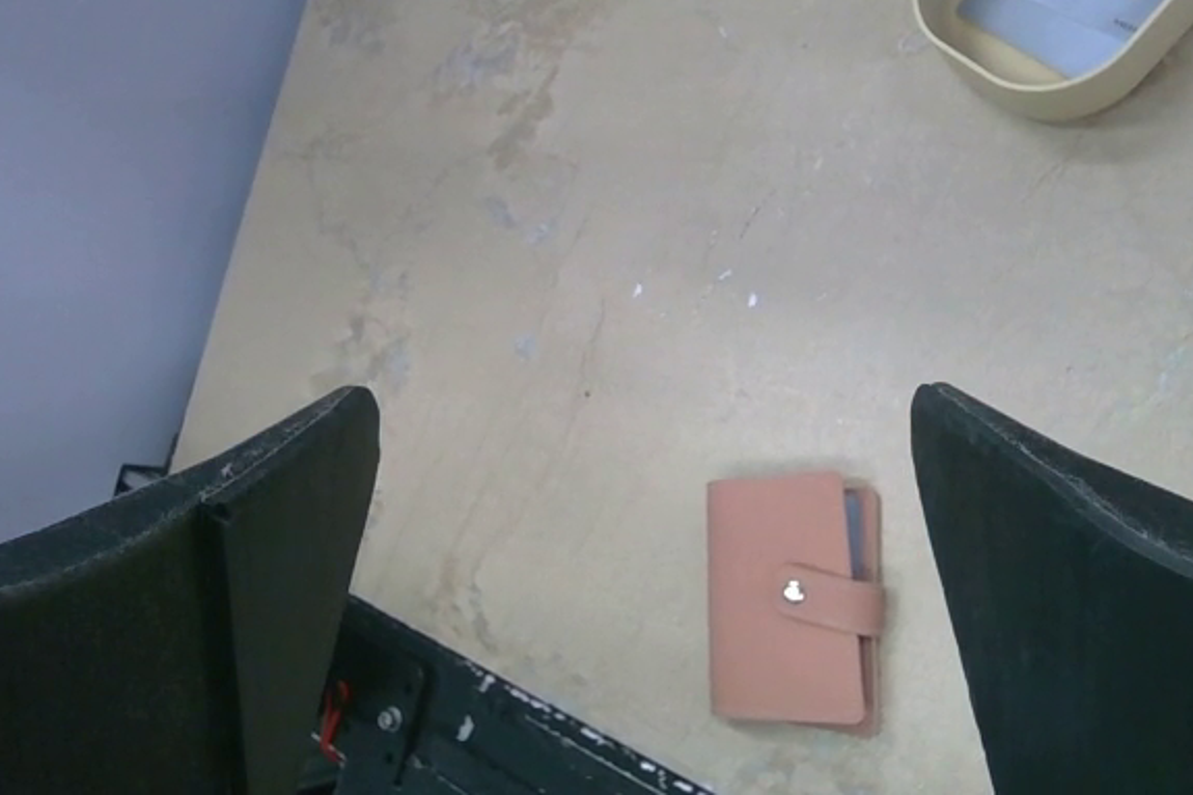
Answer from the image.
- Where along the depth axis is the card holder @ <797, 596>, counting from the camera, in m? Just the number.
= 0.388
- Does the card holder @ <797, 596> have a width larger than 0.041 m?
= Yes.
